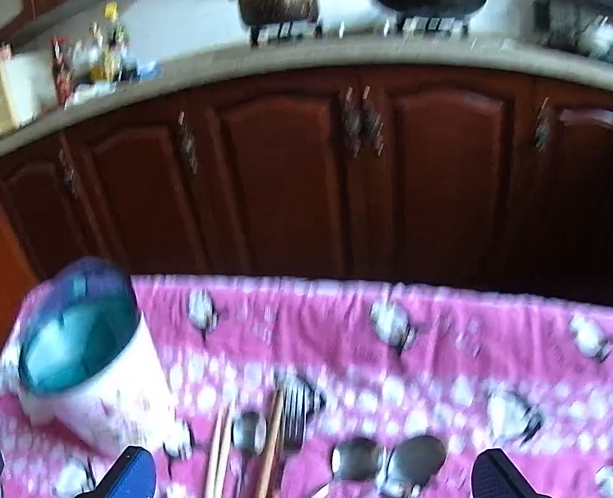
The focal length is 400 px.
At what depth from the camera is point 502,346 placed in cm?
31.1

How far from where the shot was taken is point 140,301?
42.7 cm

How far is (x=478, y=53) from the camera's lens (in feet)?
2.38

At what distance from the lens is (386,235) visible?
3.317ft

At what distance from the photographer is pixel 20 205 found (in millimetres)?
1084

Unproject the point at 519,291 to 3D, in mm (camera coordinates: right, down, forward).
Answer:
(609, 95, 1023)

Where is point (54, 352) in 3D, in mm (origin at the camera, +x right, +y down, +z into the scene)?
(-226, 80, 297)

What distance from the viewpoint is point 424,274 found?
105.4 cm

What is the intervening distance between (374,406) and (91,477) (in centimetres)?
26.7

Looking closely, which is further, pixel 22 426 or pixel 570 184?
pixel 570 184

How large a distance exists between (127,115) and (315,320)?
0.84 meters

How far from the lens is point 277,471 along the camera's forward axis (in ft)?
0.90

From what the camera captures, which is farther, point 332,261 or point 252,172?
point 332,261

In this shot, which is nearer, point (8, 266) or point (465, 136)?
point (465, 136)

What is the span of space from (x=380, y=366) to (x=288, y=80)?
2.338 ft

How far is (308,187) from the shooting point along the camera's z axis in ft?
3.20

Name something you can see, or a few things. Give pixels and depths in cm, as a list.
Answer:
- fork (295, 412): 32.0 cm

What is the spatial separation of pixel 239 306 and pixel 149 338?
4.24 inches
